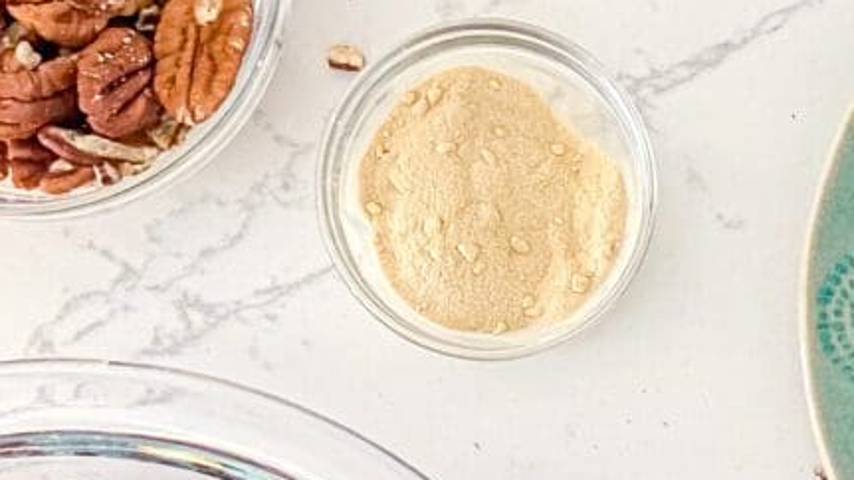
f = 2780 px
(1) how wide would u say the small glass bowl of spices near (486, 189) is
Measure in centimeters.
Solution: 6.4cm
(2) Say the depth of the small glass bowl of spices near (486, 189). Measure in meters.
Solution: 0.531m
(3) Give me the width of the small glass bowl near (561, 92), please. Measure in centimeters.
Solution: 6.5cm
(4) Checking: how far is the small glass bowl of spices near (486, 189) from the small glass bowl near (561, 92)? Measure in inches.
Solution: 1.0in
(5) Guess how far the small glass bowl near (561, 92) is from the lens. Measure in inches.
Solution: 21.3in
